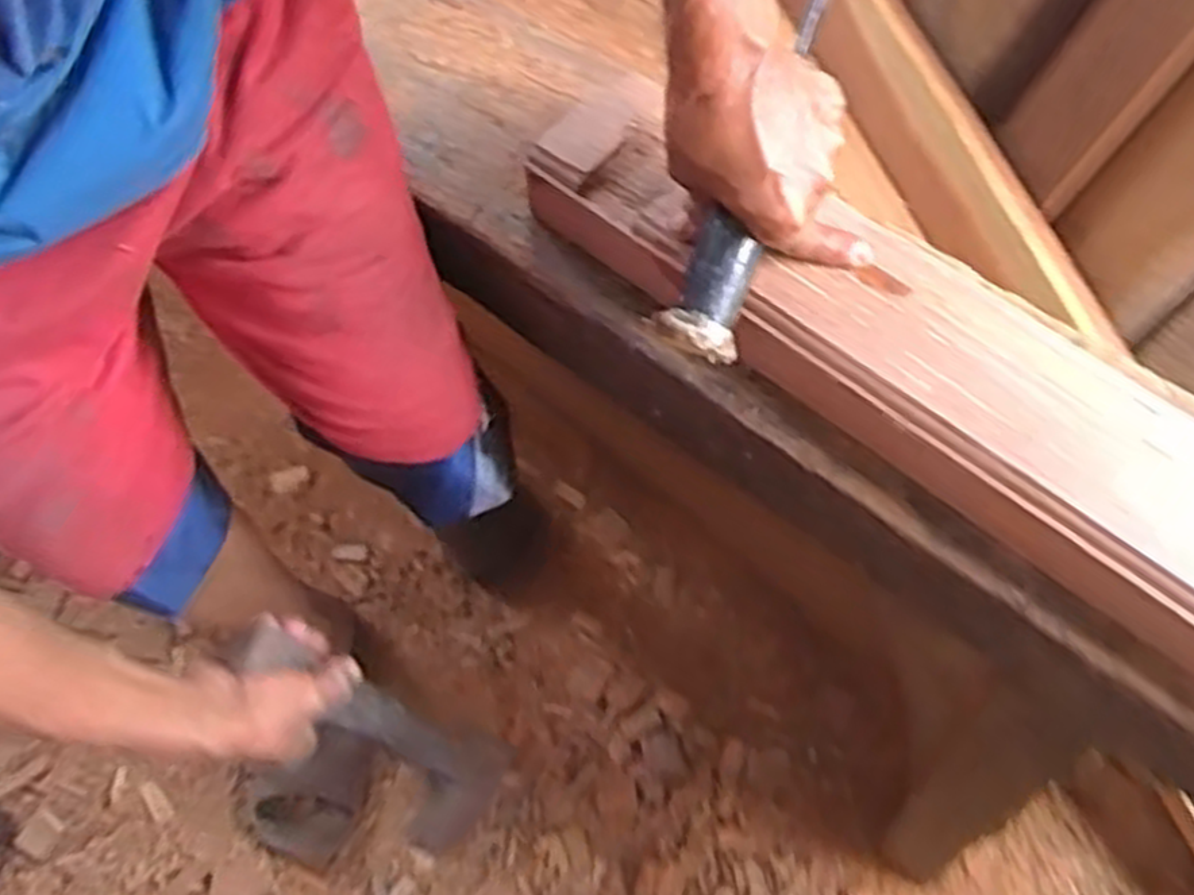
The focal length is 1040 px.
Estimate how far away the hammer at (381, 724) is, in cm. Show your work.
Edge pixels: (218, 651), (493, 803)
True size parallel to the image plane ≈ 23.8 cm
Apparent size = √((493 - 218)² + (803 - 651)²) = 314 px
Depth = focal length · true size / apparent size = 1040 · 23.8 / 314 = 78.8 cm
